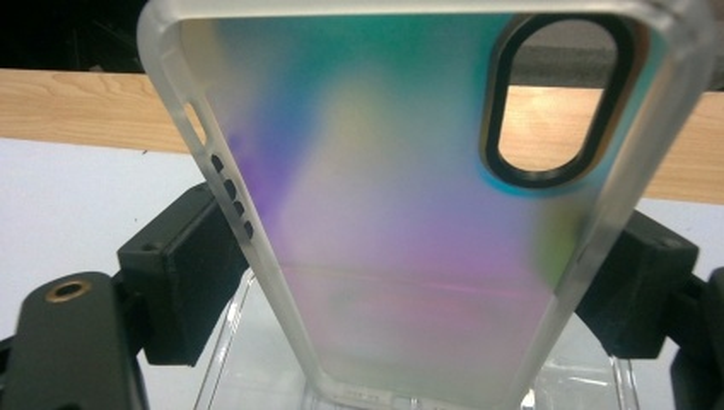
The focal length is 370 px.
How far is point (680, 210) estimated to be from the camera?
0.574 feet

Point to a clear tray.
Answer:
(256, 366)

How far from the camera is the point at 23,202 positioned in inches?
9.79

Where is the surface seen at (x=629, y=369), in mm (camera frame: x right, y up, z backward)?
(103, -64, -142)

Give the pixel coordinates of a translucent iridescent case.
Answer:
[402,205]

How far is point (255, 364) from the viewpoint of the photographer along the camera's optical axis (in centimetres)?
16.6

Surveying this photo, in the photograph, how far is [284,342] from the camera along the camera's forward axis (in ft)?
0.556

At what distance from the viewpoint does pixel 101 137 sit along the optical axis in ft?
1.005

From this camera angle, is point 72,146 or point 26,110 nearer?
point 72,146

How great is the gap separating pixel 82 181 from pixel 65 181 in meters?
0.014

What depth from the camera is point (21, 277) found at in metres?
0.215

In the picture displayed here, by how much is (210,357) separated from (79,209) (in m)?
0.146

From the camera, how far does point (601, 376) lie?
142 millimetres

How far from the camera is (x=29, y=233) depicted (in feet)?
0.762

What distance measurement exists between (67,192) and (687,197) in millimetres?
375

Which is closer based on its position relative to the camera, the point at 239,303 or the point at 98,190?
the point at 239,303

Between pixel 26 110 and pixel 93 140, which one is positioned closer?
pixel 93 140

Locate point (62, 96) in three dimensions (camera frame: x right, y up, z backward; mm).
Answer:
(-282, 102, -347)

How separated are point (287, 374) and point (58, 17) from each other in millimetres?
1509
